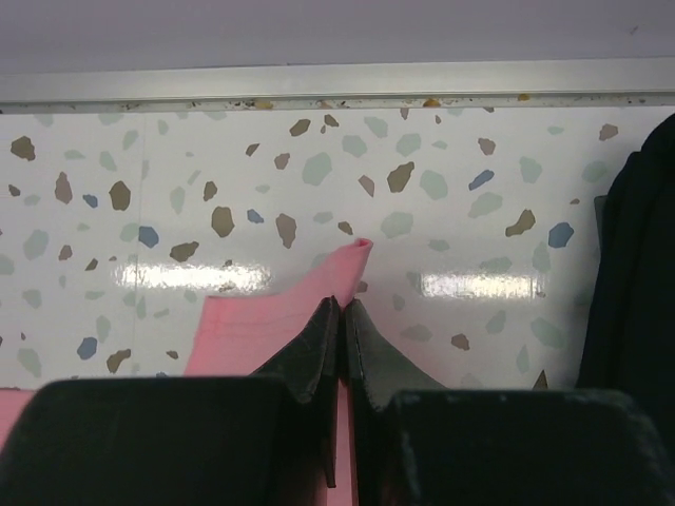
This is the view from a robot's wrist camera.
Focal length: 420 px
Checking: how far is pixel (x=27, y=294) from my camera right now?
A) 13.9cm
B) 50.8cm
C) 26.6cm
C) 26.6cm
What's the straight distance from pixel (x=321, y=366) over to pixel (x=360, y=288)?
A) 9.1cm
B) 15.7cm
B) 15.7cm
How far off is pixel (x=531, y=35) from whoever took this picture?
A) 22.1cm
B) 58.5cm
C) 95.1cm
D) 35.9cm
A) 22.1cm
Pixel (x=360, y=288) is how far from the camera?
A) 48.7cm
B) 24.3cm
B) 24.3cm
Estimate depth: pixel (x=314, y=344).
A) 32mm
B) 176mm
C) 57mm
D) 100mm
D) 100mm
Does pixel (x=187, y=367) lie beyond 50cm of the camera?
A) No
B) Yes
A) No
